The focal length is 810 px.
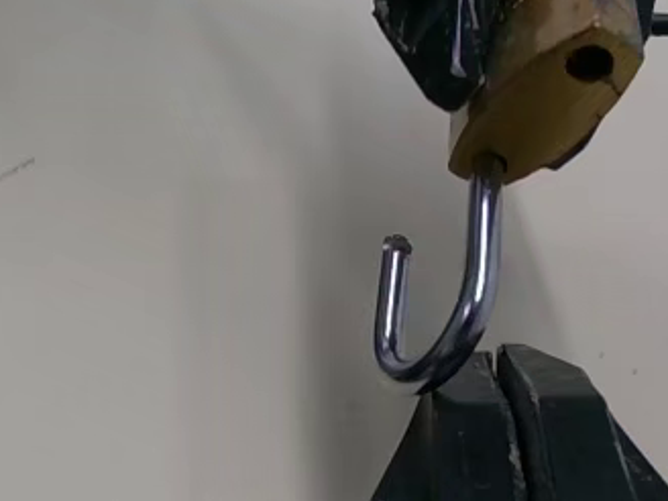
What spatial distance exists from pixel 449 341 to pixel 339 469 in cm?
13.6

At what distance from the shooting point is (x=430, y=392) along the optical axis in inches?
3.27

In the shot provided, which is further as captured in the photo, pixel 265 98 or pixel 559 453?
pixel 265 98

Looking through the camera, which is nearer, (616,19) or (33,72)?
(616,19)

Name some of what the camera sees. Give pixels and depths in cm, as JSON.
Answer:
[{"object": "padlock", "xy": [542, 33], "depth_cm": 8.1}]

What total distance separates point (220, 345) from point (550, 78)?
0.517ft

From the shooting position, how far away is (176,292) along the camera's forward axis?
231 mm

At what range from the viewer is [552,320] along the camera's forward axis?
26.9 centimetres

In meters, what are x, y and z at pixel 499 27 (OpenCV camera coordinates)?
(0.018, -0.024, 0.087)

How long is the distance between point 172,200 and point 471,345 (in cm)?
18.2

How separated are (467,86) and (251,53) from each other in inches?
9.05

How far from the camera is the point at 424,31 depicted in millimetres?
91

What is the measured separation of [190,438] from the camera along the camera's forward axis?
0.671ft

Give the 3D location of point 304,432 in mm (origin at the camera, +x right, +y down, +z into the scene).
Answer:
(-8, 49, 214)

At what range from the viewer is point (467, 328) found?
0.08 metres

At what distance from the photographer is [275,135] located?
282mm

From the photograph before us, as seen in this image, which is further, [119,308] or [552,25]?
[119,308]

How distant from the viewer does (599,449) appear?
67mm
